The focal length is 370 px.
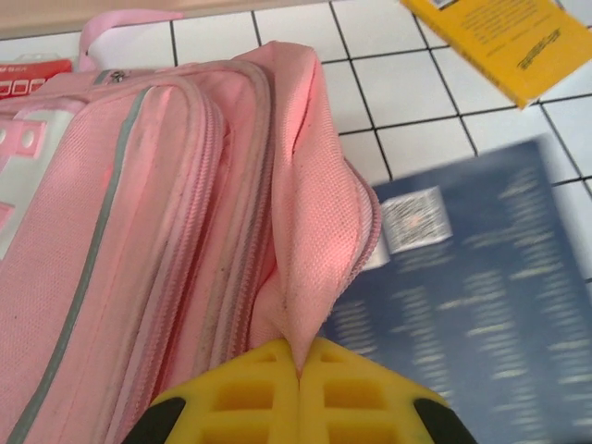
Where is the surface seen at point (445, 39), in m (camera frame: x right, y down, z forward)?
(0.183, -0.224, 0.440)

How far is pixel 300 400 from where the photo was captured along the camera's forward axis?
0.208 feet

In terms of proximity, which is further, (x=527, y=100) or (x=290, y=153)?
(x=527, y=100)

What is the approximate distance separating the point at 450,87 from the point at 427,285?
0.331m

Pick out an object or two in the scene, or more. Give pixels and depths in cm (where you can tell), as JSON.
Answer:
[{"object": "dark blue book", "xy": [481, 305], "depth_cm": 16.6}, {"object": "student bag", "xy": [139, 231]}]

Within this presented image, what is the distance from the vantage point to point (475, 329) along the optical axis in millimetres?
166

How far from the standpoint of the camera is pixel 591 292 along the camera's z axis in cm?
15.7

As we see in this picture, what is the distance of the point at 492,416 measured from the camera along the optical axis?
0.161 metres

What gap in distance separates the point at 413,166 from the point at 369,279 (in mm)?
236

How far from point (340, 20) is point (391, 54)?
0.257ft

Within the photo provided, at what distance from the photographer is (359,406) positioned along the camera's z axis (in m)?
0.073

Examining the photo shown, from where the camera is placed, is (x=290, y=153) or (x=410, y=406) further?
(x=290, y=153)

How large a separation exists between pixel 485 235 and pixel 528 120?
0.319 m

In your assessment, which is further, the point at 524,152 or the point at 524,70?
the point at 524,70

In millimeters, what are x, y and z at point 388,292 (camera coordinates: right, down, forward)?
(45, 33, 175)

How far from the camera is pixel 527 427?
15.7 cm

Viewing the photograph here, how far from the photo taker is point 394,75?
0.422 metres

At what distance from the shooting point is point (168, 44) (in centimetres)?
42.7
